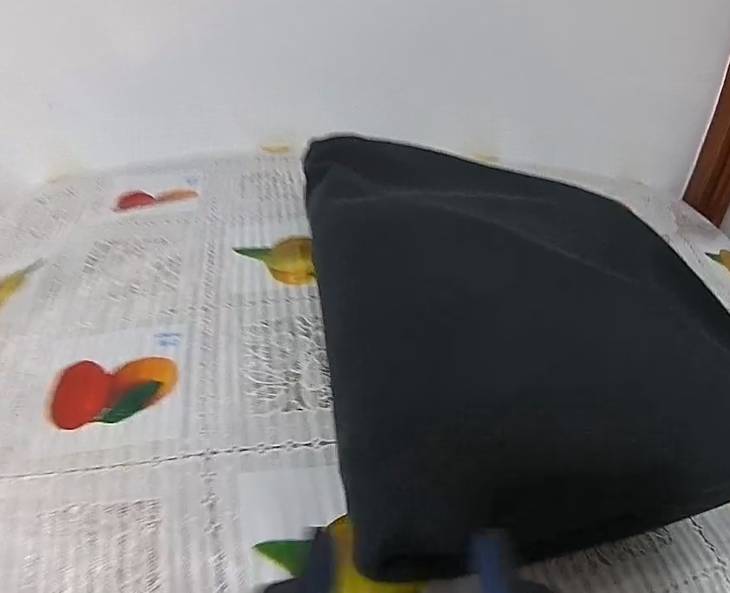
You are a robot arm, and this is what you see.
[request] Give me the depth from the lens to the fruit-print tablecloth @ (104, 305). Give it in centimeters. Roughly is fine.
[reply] 31 cm
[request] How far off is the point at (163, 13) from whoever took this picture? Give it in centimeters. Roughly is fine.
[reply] 38 cm
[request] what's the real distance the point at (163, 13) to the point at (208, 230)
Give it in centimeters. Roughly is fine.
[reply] 22 cm
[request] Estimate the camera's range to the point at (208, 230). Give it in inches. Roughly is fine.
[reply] 15 in
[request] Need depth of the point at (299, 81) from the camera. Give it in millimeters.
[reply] 459 mm
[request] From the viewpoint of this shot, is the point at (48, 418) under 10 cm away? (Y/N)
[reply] N
